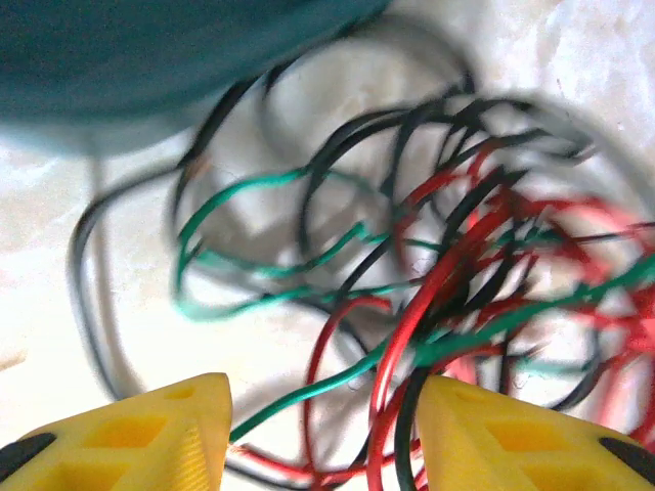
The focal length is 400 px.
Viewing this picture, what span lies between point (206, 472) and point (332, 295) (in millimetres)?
77

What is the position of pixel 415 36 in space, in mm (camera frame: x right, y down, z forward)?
(39, -89, 167)

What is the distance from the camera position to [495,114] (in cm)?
18.2

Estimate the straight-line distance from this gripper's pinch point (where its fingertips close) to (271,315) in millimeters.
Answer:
48

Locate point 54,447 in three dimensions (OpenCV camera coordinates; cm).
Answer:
(-4.1, 3.1, 6.1)

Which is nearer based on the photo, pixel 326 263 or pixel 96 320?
pixel 96 320

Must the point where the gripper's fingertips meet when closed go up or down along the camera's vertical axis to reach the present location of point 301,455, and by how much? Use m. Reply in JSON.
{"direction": "down", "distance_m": 0.037}

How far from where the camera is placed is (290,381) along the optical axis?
0.138 m

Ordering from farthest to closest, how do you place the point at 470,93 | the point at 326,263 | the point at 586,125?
1. the point at 586,125
2. the point at 470,93
3. the point at 326,263

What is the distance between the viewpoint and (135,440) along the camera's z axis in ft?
0.241

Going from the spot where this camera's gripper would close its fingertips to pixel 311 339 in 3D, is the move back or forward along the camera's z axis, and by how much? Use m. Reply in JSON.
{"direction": "forward", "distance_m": 0.048}

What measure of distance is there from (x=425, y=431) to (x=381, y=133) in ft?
0.361

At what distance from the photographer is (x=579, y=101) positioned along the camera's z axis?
0.206m

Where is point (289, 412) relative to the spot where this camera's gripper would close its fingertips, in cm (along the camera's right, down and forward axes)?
(-1.2, 2.2, 4.3)

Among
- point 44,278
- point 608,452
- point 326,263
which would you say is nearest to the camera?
point 608,452

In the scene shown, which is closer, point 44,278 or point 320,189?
point 44,278

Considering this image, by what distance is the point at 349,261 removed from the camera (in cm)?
14.9

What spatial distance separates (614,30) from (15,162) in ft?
0.944

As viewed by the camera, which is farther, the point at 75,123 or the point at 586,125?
the point at 586,125

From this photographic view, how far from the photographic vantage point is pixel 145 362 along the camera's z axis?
12.1 cm

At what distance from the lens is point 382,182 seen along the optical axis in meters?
0.156

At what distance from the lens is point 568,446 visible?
6.3cm

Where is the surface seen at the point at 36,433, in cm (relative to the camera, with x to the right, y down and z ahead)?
(-4.7, 3.0, 6.5)

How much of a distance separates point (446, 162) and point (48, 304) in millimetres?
150

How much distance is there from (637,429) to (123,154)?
269mm

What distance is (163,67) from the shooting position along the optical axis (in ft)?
0.409

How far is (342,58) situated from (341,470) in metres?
0.152
